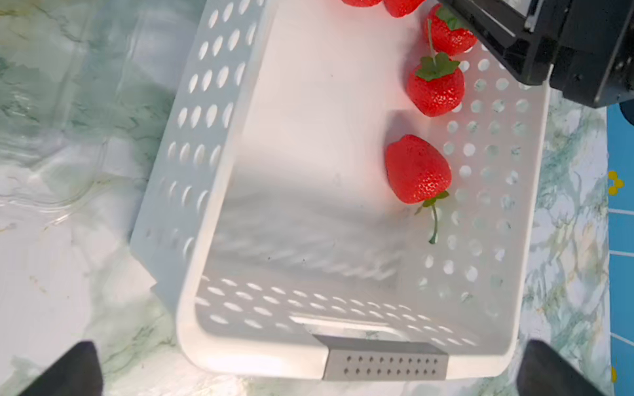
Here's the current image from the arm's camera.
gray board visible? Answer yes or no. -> no
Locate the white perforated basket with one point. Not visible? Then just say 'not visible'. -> 194,127
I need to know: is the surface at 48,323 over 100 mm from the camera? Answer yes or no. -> yes
